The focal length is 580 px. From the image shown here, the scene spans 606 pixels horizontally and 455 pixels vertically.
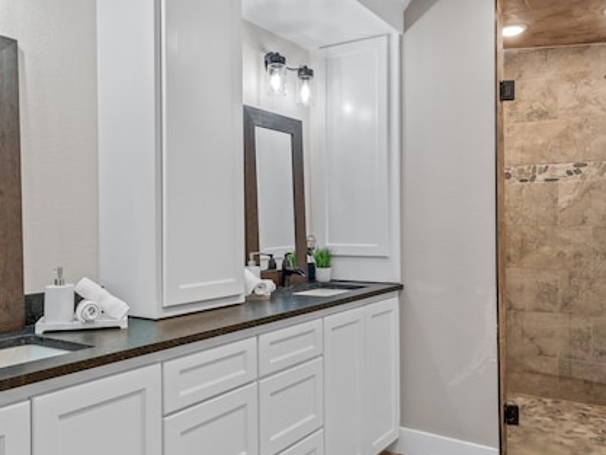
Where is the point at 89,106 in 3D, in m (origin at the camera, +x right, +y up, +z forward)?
(-0.80, 0.45, 2.21)

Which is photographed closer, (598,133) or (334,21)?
(334,21)

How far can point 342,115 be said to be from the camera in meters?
3.37

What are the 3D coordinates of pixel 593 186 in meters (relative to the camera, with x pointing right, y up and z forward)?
(1.92, 0.27, 3.73)

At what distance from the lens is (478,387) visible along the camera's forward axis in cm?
298

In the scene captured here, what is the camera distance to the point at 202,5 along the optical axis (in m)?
2.24

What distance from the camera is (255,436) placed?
2.08m

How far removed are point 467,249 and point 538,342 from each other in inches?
56.1

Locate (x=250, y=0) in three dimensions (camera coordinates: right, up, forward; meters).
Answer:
(-0.25, 1.08, 2.76)

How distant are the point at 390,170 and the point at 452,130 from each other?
403mm

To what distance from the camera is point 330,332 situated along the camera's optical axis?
2.52m

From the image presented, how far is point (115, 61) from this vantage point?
217 centimetres

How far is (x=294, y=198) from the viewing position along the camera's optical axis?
130 inches

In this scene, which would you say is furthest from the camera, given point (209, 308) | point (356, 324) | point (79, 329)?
point (356, 324)

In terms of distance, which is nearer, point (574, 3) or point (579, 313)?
point (574, 3)

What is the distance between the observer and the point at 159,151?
2.08 meters

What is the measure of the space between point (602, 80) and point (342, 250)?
204 centimetres

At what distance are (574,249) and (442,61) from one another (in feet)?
5.51

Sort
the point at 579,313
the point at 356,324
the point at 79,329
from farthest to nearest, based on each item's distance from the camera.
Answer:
1. the point at 579,313
2. the point at 356,324
3. the point at 79,329

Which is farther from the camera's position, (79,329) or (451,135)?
(451,135)

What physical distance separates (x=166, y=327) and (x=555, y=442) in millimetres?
2394

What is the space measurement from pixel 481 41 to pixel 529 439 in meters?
2.20

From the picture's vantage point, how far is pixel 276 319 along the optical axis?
217 centimetres
